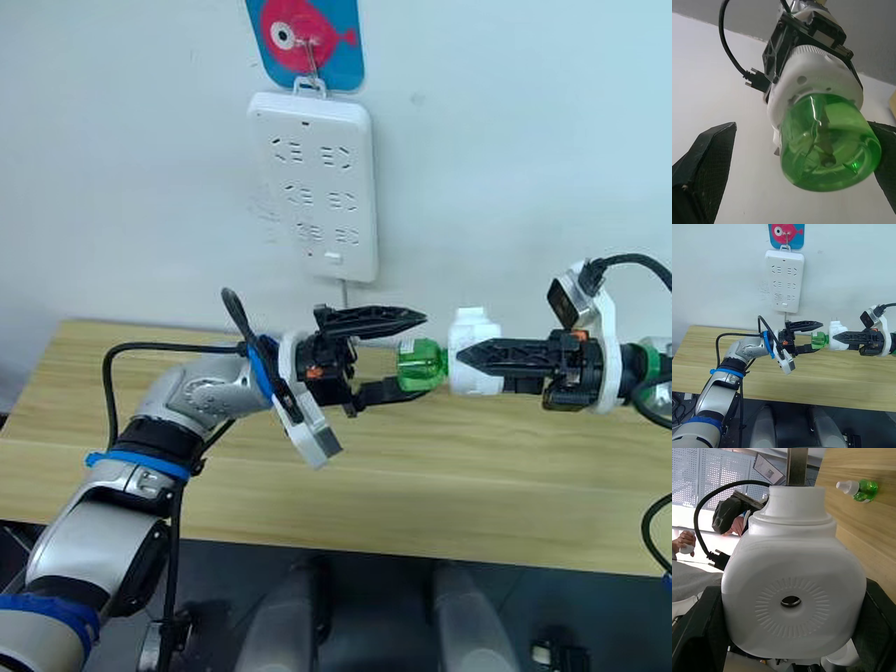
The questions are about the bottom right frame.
### Do you think the heater @ (x=794, y=597) or the white cap @ (x=857, y=487) is closer to the camera?
heater

### Distance between the heater @ (x=794, y=597) and the white cap @ (x=857, y=487) please
Give it in cm.
37.0

### Find the depth of the spot at (x=740, y=641). Give it in cm.
7.9

### Can you measure the spot at (x=709, y=621) to the spot at (x=727, y=607), in cm?
1.2

